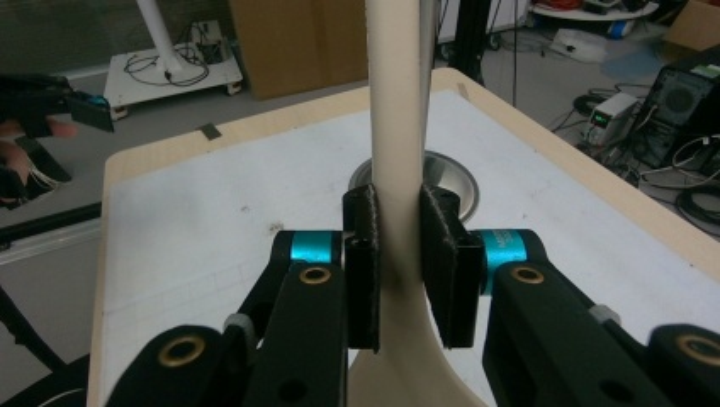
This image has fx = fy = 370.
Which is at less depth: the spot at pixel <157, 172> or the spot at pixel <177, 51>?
The spot at pixel <157, 172>.
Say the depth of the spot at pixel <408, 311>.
Approx. 0.10 m.
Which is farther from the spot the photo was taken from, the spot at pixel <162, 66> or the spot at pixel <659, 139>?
The spot at pixel <162, 66>.
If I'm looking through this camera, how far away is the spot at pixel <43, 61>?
Approx. 2.12 m.
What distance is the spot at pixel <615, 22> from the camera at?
Approx. 2.28 m.
